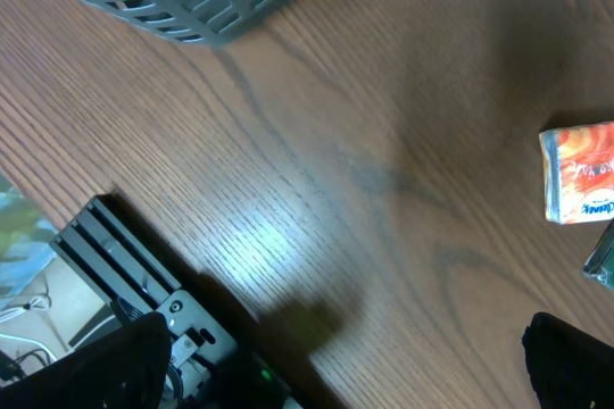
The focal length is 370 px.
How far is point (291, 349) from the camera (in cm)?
32.4
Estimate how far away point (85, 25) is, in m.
0.312
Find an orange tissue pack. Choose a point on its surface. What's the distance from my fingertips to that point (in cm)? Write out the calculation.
Where the fingertips would meet: pixel (339, 336), depth: about 9.5 cm
Orange tissue pack: pixel (582, 149), depth: about 27.1 cm
Forward = object depth - fingertip depth = 27.1 - 9.5 = 17.6 cm
Right of the fingertips: about 17.8 cm
Down from the fingertips: about -7.5 cm
Straight-line distance = sqrt(forward^2 + right^2 + down^2) = sqrt(17.6^2 + 17.8^2 + (-7.5)^2) = 26.1 cm
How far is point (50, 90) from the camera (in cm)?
31.8
